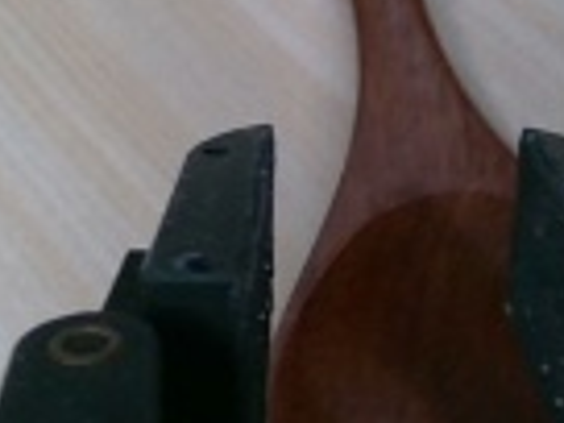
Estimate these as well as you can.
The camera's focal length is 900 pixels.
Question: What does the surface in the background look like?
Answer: Pale, light wood-grain surface

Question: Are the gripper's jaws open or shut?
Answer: Open

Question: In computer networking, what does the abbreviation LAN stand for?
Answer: Local area network

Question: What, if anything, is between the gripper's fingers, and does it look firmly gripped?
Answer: A wooden spoon is between the fingers, but it doesn't look firmly gripped.

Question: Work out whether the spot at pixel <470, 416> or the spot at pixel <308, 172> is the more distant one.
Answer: the spot at pixel <308, 172>

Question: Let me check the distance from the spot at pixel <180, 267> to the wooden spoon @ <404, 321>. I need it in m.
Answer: approx. 0.059m

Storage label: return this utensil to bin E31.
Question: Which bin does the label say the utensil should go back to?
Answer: Bin E31

